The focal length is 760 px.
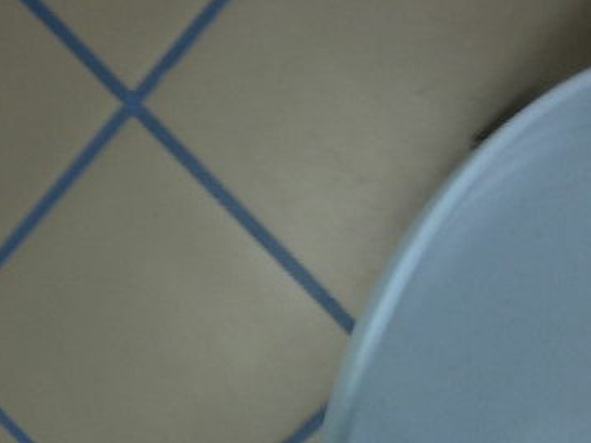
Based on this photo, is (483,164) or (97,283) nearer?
(483,164)

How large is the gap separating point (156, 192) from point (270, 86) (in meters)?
0.10

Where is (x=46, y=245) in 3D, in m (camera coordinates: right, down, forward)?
(-0.171, 0.016, 0.515)

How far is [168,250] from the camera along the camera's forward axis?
1.634 feet

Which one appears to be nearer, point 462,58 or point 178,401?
point 462,58

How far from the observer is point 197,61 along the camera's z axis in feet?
1.55

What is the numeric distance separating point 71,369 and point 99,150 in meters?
0.16

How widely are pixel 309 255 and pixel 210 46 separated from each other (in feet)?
0.47

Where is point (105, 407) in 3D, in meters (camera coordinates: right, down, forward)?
(-0.134, 0.132, 0.526)

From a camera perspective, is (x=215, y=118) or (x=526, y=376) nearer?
(x=526, y=376)

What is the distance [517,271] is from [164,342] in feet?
1.12

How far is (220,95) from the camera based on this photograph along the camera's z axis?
0.47 metres

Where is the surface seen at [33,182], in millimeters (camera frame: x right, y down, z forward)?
(-177, -26, 509)

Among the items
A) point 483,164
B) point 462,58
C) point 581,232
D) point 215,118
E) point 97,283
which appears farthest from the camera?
point 97,283

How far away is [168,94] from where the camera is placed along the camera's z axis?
1.577ft

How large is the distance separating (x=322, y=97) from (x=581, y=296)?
26.7cm

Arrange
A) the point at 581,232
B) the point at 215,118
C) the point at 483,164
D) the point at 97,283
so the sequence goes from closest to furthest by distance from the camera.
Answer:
the point at 483,164 → the point at 581,232 → the point at 215,118 → the point at 97,283

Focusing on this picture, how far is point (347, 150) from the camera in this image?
46.5cm

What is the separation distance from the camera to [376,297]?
0.541 ft

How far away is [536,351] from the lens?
22.0 cm

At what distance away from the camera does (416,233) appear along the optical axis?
167 millimetres

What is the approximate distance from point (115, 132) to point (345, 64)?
0.503 ft

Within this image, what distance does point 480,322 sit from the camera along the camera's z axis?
208 millimetres
